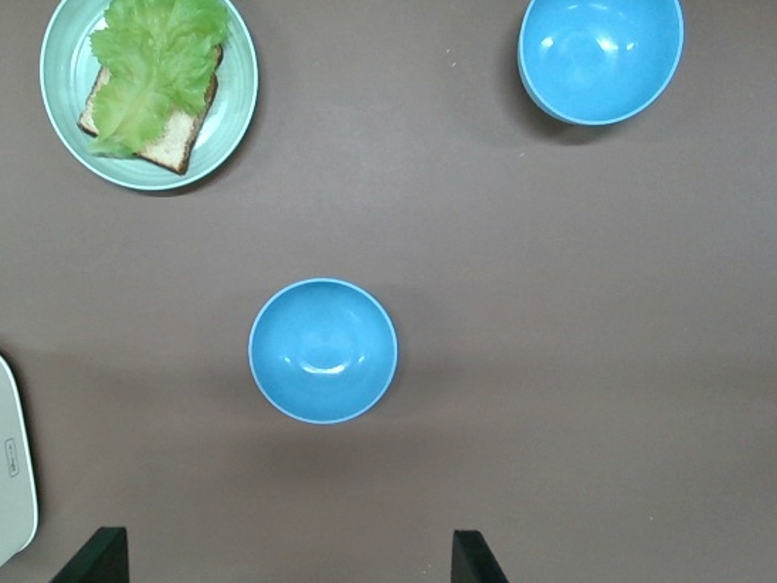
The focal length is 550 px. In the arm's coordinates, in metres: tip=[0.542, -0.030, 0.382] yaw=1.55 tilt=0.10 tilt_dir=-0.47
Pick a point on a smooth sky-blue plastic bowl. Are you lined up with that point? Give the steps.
Smooth sky-blue plastic bowl: pixel (321, 345)
Where the gripper would land: (333, 328)
Error right in the picture ≈ -0.012 m
Error up in the picture ≈ -0.016 m
Picture right, in the arm's axes = (cos(yaw), sin(yaw)) = (cos(1.55), sin(1.55)) = (0.021, 1.000)
Picture up, in the arm's axes = (-sin(yaw), cos(yaw)) = (-1.000, 0.021)
Move = error right × picture right + error up × picture up = -0.012 × (0.021, 1.000) + (-0.016) × (-1.000, 0.021) = (0.016, -0.012) m
New position = tip + move = (0.542, -0.030) + (0.016, -0.012) = (0.558, -0.042) m
Length of the move = √(0.016² + (-0.012)²) = 0.02000 m
Lined up (within 0.02 m)? 0.02000 ≥ 0.02, so no
